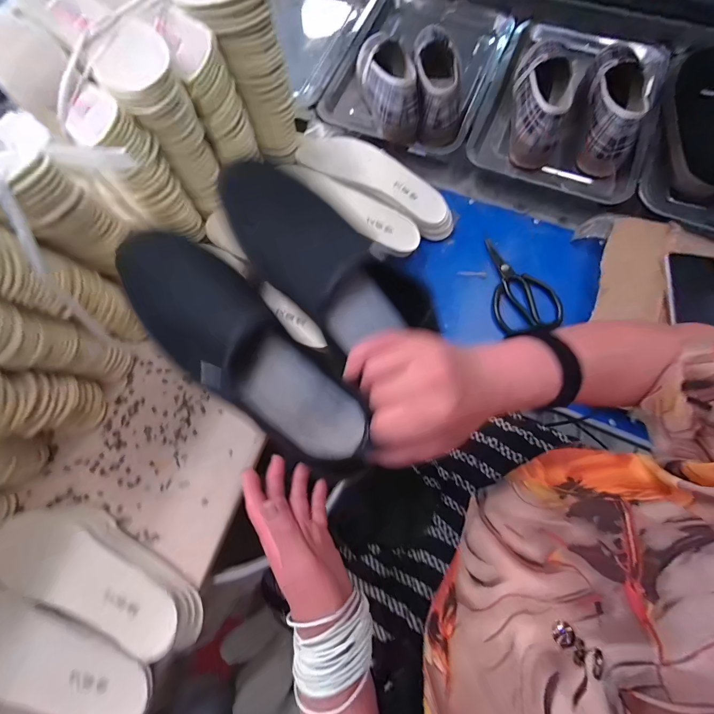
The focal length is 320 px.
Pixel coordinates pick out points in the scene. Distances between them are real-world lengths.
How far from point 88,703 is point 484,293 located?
69.1cm

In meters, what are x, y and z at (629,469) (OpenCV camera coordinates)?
(0.213, 0.088, 0.252)

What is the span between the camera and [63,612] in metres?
0.360

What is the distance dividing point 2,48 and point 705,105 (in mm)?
1001

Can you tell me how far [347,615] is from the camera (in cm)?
23.8

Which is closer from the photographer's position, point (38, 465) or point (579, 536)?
point (579, 536)

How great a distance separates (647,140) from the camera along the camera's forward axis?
0.523 metres

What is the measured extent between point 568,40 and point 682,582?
2.777 feet

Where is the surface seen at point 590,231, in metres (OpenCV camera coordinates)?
(0.372, -0.200, 0.516)

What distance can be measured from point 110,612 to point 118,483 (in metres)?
0.140

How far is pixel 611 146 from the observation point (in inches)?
19.06

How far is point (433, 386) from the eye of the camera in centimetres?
19.0

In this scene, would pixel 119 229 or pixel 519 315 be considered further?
pixel 519 315

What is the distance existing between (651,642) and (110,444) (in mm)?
551

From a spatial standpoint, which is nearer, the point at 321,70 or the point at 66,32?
the point at 66,32

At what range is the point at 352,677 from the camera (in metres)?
0.225

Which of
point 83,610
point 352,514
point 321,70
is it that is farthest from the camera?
point 352,514

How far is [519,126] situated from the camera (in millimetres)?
509

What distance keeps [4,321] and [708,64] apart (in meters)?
1.040

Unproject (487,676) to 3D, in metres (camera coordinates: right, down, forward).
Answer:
(0.085, 0.207, 0.210)

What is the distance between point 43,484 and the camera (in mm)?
426

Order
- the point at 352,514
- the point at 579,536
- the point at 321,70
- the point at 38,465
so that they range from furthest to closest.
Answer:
1. the point at 352,514
2. the point at 321,70
3. the point at 38,465
4. the point at 579,536

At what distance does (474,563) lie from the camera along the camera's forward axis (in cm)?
26.2
